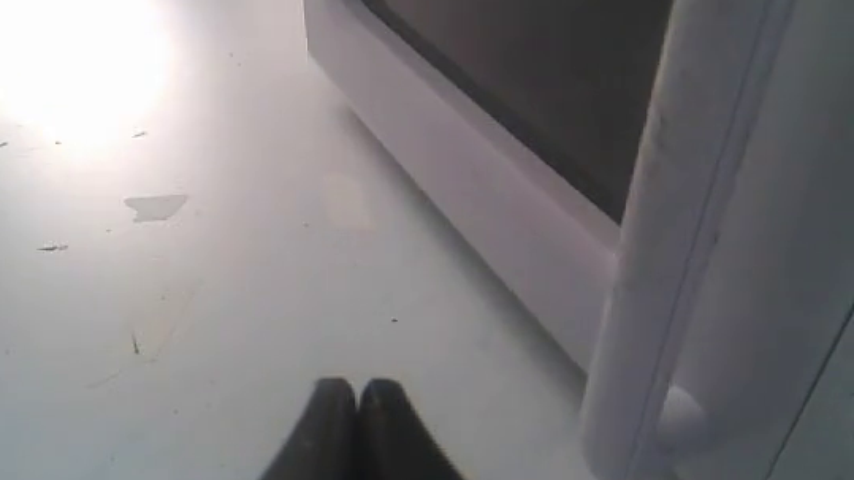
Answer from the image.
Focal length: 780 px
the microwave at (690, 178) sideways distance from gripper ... 3in to the right
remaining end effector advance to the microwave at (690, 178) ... 2in
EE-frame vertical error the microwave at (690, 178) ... 1in up
